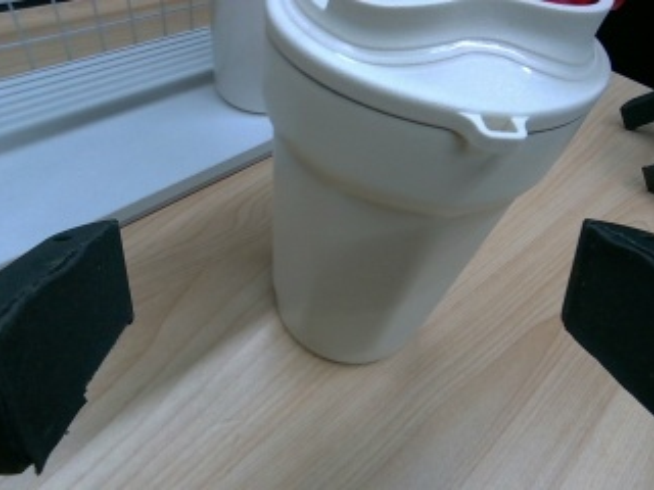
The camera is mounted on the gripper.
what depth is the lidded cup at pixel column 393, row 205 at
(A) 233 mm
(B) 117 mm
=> B
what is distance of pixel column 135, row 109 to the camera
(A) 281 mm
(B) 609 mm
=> A
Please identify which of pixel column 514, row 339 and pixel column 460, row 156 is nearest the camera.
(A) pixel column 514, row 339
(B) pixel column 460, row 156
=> B
